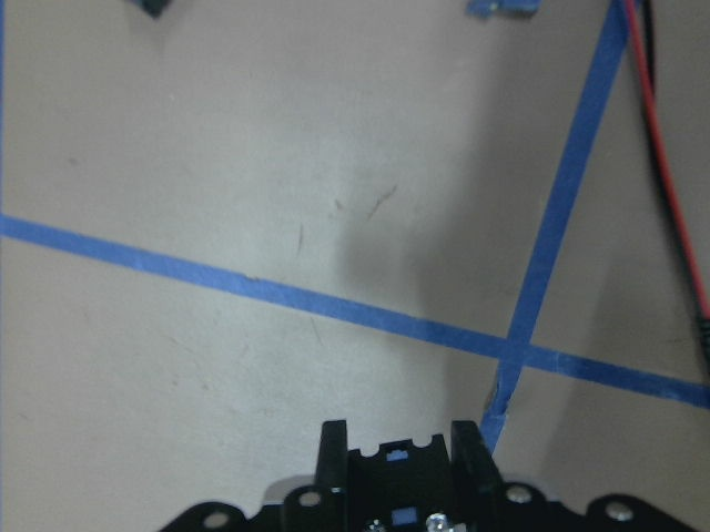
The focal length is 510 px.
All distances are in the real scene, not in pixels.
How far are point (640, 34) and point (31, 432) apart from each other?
0.338 metres

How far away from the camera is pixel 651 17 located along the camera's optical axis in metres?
0.190

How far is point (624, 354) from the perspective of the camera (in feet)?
0.738

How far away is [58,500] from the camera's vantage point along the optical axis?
280mm

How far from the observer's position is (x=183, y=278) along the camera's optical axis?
0.237 m

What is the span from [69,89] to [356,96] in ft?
0.406

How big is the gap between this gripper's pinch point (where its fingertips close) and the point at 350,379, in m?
0.084

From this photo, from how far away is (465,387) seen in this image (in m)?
0.237

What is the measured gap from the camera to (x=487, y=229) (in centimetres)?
21.7

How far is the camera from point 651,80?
19.5 cm

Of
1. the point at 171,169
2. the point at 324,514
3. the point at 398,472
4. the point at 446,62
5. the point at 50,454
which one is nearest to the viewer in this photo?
the point at 324,514

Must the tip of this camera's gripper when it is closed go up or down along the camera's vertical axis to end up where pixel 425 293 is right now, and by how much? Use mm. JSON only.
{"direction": "up", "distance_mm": 46}

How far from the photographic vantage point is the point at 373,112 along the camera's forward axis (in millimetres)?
209

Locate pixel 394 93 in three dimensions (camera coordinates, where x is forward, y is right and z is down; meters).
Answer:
(0.206, 0.014, -0.069)

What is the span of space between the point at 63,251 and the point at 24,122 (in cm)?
5.9

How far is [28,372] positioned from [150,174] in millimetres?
126

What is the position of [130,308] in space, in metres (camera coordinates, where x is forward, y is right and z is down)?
(0.244, -0.109, 0.021)

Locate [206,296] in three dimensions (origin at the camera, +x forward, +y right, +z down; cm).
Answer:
(23.8, -7.1, 1.5)

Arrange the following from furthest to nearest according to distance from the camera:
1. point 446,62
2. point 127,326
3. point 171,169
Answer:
point 127,326 → point 171,169 → point 446,62

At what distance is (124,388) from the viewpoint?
10.08 inches

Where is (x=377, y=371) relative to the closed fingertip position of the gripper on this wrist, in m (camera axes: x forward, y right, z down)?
(0.079, -0.003, -0.009)

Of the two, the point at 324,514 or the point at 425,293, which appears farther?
the point at 425,293

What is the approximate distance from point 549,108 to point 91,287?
0.717ft

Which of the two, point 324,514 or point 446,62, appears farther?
point 446,62

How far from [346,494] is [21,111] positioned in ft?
0.706

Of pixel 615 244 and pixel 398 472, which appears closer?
pixel 398 472

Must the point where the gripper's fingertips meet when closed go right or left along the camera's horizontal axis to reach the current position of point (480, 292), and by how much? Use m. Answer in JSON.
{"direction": "right", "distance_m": 0.041}
